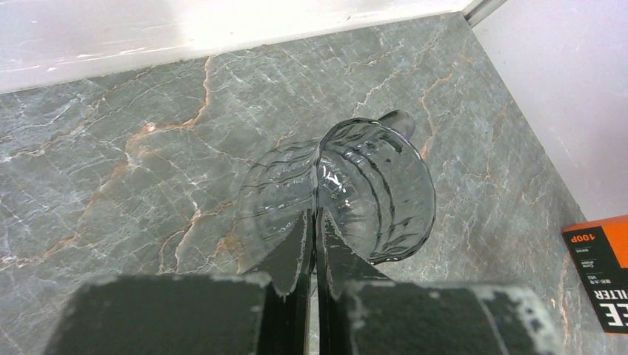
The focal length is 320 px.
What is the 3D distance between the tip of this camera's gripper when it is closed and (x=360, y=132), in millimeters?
61

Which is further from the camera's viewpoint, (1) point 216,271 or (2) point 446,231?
(2) point 446,231

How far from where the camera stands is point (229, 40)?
26.1 centimetres

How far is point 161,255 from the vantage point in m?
0.191

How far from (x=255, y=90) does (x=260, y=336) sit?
250 mm

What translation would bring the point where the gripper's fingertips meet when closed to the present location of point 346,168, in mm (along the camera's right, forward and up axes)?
(18, 39, 24)

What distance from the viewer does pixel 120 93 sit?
209mm

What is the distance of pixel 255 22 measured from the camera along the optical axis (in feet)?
0.862

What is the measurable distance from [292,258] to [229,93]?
0.630 ft

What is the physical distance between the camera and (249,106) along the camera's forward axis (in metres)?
0.254

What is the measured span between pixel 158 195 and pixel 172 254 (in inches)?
1.49

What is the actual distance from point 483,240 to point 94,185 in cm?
35.3

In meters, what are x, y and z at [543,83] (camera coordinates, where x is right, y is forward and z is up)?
(0.351, 0.496, 0.148)

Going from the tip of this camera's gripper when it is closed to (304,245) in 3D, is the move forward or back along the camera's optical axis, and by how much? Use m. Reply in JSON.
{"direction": "back", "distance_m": 0.049}

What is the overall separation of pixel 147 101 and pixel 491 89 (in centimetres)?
44.4

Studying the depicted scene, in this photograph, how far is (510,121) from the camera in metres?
0.455

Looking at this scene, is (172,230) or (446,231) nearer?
(172,230)

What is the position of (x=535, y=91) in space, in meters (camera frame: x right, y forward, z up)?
(0.346, 0.508, 0.140)

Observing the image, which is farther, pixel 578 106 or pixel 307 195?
pixel 578 106

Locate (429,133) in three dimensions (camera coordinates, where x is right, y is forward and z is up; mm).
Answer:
(123, 355, 50)

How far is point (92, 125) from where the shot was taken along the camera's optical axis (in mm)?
195

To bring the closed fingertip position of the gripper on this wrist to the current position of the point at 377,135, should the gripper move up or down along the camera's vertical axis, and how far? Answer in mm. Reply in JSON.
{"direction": "up", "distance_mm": 43}

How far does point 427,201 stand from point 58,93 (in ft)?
0.749

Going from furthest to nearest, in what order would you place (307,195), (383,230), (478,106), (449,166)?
(478,106)
(449,166)
(383,230)
(307,195)

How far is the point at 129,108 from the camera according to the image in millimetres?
209

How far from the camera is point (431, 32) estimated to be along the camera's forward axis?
0.427 meters

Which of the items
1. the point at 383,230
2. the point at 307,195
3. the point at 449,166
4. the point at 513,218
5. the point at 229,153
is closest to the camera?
the point at 307,195
